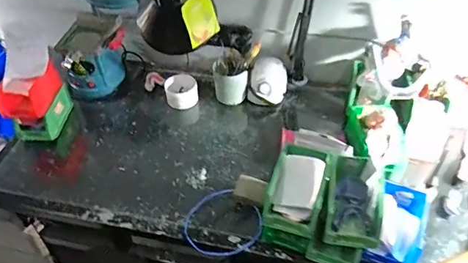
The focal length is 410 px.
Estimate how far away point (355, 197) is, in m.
0.764
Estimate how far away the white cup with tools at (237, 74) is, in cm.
118.6
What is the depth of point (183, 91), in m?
1.168
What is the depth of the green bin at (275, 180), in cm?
83.6
